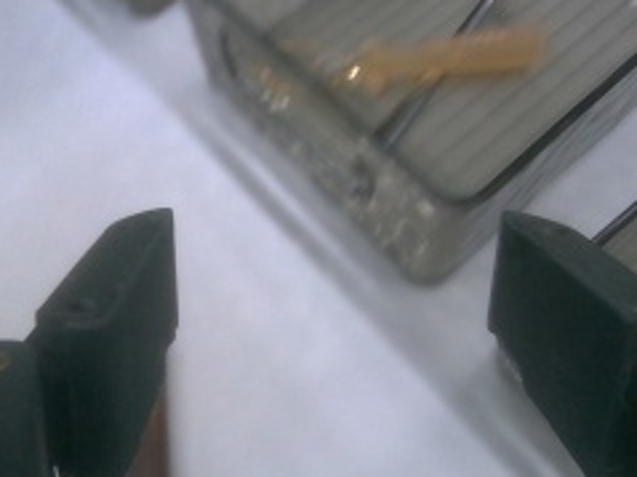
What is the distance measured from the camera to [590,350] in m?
0.077

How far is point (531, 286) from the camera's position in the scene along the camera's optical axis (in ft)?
0.292

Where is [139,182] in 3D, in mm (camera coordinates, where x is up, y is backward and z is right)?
(25, -257, -81)

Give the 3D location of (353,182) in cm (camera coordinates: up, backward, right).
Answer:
(2.0, -20.9, 1.2)

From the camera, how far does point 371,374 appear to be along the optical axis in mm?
221

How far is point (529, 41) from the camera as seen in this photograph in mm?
271

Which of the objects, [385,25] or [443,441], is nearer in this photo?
[443,441]

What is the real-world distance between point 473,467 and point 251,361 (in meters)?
0.087

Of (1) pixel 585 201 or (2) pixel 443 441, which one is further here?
(1) pixel 585 201

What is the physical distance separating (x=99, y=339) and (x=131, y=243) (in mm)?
21

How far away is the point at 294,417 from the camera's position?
21.6 cm

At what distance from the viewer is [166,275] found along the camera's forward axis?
91mm

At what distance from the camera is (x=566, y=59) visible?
273 millimetres

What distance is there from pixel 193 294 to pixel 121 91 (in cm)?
11.4

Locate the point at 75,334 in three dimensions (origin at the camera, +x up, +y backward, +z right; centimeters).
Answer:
(-1.1, -6.5, -2.8)

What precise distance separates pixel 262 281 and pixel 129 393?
163 millimetres

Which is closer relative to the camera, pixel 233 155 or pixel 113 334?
pixel 113 334

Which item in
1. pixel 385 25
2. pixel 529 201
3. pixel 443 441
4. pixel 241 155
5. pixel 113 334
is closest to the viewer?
pixel 113 334

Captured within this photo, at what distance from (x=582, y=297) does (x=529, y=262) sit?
0.012 metres

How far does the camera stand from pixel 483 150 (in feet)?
0.837

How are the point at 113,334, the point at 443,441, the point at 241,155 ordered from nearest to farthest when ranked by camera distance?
1. the point at 113,334
2. the point at 443,441
3. the point at 241,155

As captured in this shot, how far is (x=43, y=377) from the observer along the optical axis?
2.61 inches

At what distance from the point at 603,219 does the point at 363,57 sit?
0.125 m
